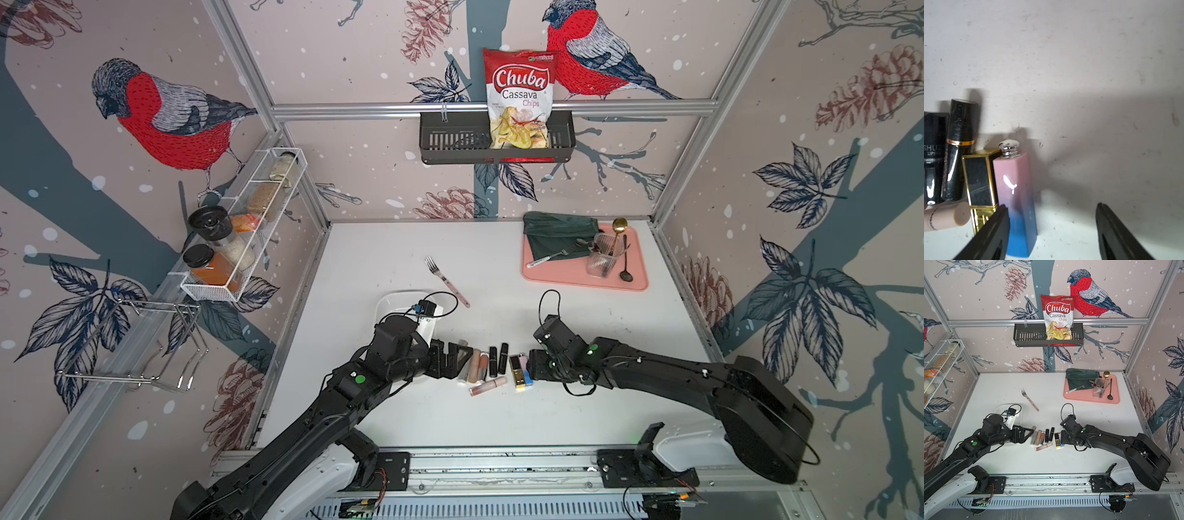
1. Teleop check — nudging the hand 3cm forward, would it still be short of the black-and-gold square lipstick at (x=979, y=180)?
no
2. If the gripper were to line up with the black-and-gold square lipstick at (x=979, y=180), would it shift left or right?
Left, judging by the image.
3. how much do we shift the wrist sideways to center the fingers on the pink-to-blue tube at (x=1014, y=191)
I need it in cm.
That's 2.8cm left.
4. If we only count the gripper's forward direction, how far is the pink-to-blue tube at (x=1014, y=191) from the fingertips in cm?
About 1.2cm, forward only.
